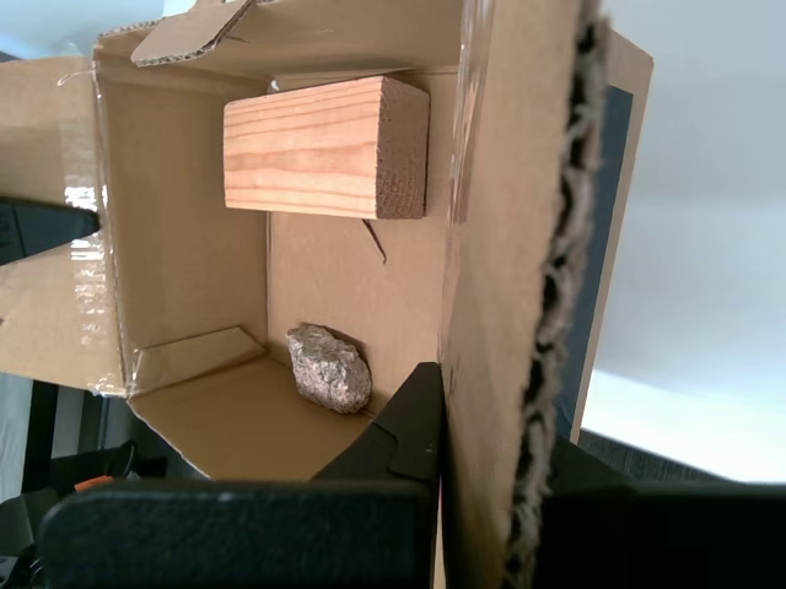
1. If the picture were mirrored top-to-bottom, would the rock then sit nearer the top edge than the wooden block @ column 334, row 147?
yes
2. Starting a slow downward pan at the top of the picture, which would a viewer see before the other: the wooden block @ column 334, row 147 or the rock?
the wooden block
